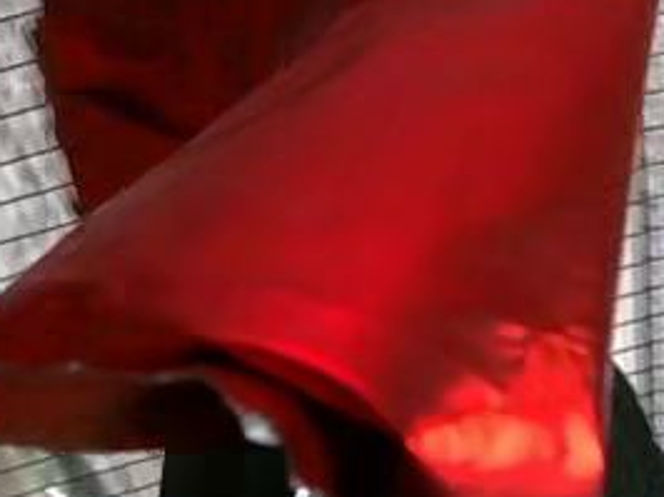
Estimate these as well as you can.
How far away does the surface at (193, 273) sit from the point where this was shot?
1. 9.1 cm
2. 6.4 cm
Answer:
2
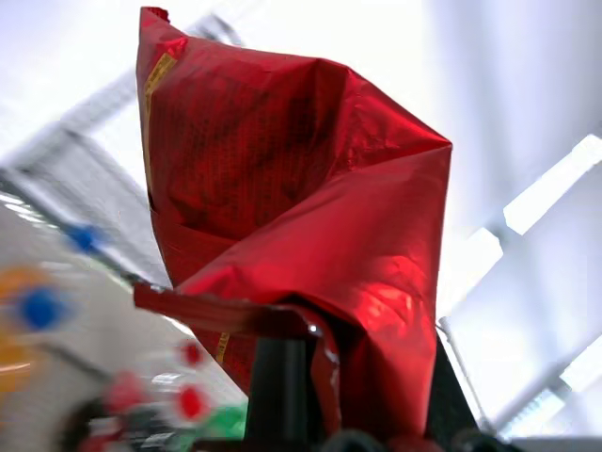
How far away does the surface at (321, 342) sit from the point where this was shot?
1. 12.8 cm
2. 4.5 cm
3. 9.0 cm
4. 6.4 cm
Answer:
4
